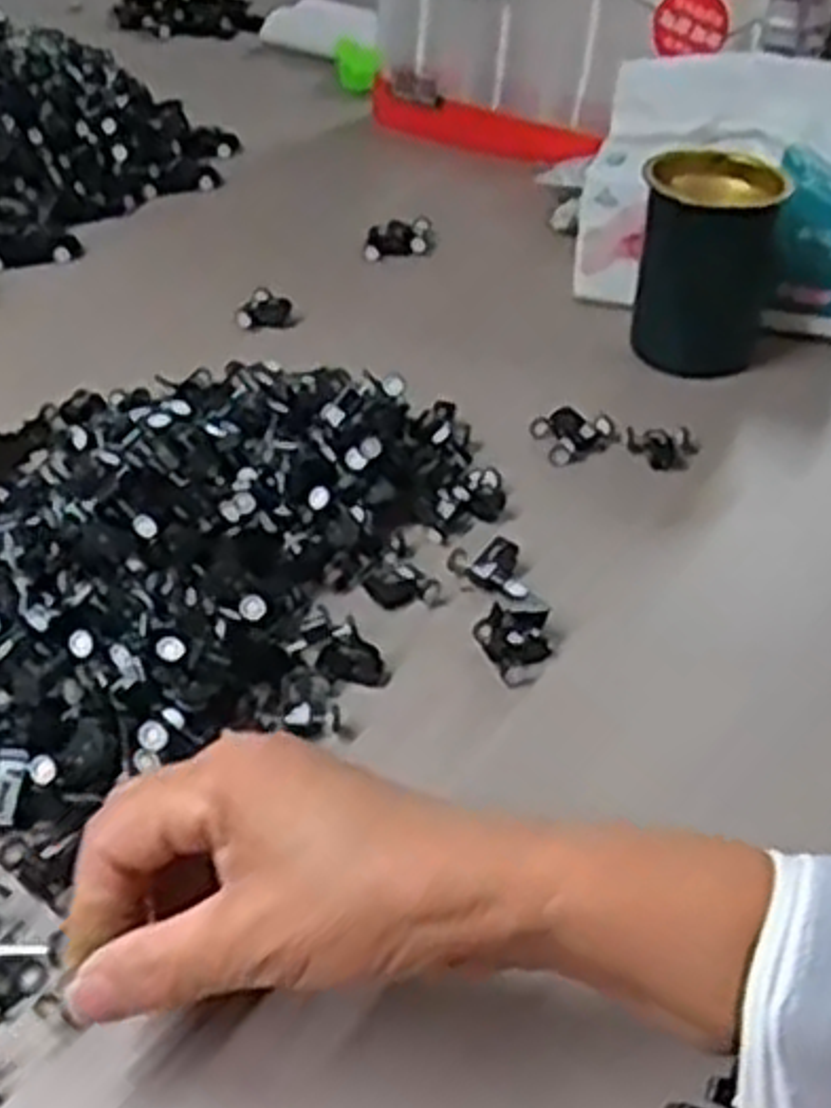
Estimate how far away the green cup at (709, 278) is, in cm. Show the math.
Edge pixels: (721, 149), (697, 379)
Actual size: about 12.7 cm
Apparent size = sqrt((721 - 697)^2 + (379 - 149)^2) = 231 px
Focal length: about 1350 px
Depth = focal length * actual size / apparent size = 1350 * 12.7 / 231 = 74.2 cm
